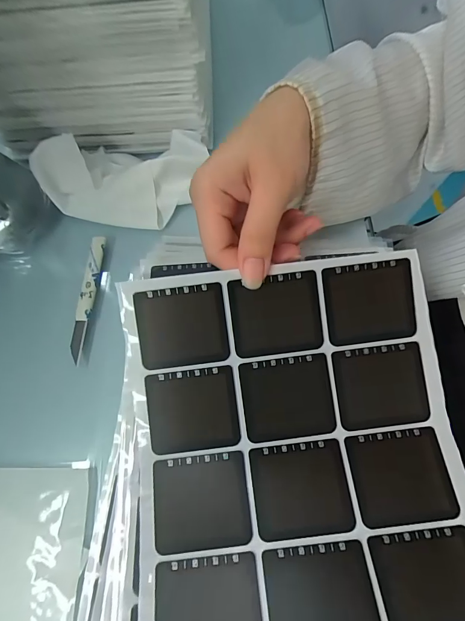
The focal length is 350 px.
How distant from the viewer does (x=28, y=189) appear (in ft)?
0.986

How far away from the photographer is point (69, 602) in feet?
0.659

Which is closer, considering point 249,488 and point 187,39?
point 249,488

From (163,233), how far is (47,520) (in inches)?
8.61

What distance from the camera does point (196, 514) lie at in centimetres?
20.7

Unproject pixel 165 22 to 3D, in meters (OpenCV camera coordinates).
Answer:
(-0.045, -0.194, 0.238)

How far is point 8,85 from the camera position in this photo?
10.99 inches

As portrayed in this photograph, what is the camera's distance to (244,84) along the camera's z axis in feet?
3.953

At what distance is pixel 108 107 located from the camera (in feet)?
0.977

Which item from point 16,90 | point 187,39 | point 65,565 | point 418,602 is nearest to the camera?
point 418,602

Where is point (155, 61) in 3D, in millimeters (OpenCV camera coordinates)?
(-58, -188, 266)

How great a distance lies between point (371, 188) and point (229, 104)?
1.228m

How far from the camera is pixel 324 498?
0.678 ft

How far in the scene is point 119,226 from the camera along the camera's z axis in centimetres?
30.3

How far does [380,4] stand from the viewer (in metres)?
0.924

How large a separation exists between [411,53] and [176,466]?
0.354m

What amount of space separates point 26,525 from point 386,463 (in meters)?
0.224

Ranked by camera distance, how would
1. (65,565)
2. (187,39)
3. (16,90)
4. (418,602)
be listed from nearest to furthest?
(418,602)
(65,565)
(187,39)
(16,90)

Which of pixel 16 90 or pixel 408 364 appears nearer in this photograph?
pixel 408 364

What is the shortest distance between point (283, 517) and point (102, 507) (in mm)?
111

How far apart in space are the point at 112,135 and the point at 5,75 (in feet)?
0.280

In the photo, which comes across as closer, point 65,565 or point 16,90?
point 65,565

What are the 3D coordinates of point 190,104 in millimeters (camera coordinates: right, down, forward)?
(-35, -172, 294)
